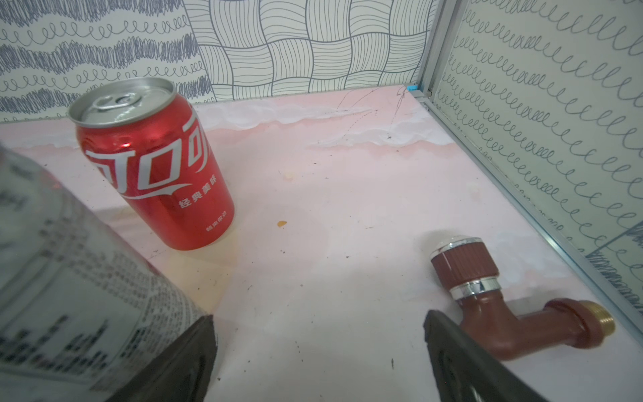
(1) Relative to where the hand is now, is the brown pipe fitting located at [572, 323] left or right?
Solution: right
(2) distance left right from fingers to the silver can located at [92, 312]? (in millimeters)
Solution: 66 mm left
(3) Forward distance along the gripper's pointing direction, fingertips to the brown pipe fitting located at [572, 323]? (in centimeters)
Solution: around 3.0 cm
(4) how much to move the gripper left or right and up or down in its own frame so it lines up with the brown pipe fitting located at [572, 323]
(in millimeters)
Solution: 155 mm right; 38 mm down
